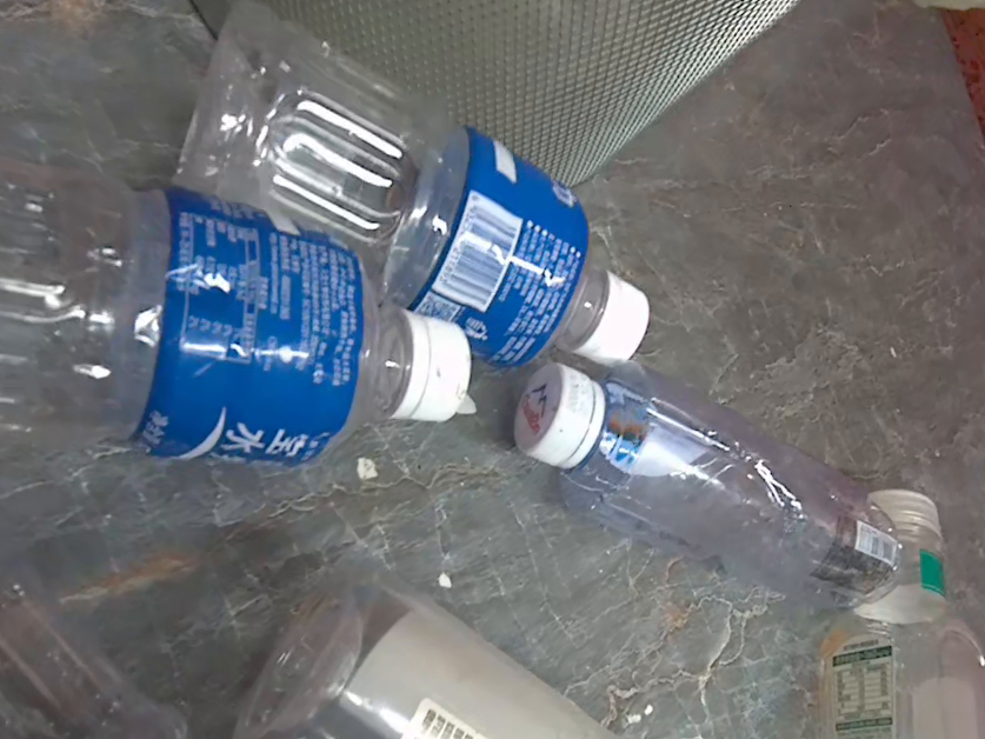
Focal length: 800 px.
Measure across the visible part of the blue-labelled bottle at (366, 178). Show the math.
Physical size ≈ 15.8 cm
Edges: (203, 84), (641, 338)
Apparent size = √((641 - 203)² + (338 - 84)²) = 506 px
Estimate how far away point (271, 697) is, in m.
0.20
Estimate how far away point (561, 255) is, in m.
0.25
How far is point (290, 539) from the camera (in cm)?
24.0
